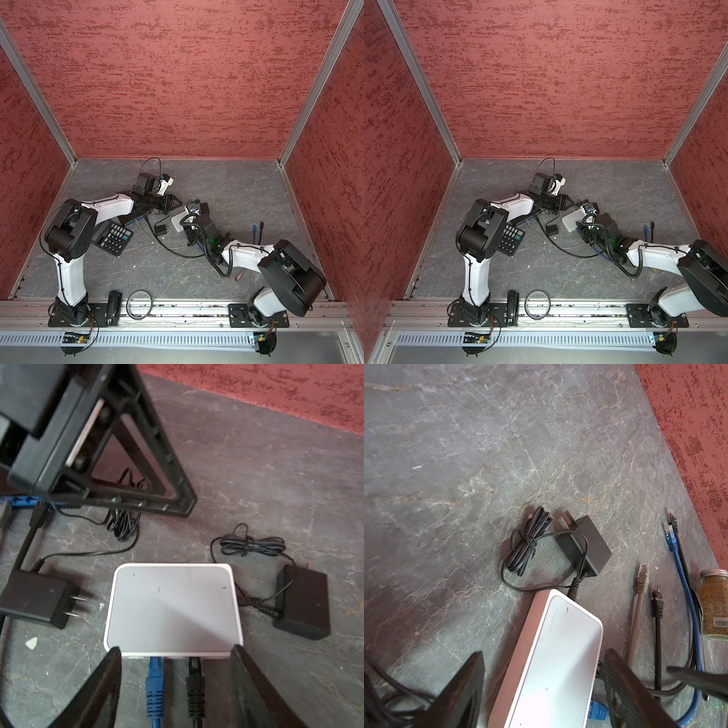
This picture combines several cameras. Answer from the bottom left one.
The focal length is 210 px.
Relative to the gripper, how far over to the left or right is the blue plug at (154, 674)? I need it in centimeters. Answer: left: 1.2
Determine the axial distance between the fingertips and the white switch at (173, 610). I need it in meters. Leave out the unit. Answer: 0.060
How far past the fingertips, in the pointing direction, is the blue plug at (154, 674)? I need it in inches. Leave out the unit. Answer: 1.2
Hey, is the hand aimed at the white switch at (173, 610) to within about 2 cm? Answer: no
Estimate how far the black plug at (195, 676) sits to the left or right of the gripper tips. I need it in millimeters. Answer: right: 17
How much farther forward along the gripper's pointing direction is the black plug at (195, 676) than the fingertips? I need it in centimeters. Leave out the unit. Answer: 2.7
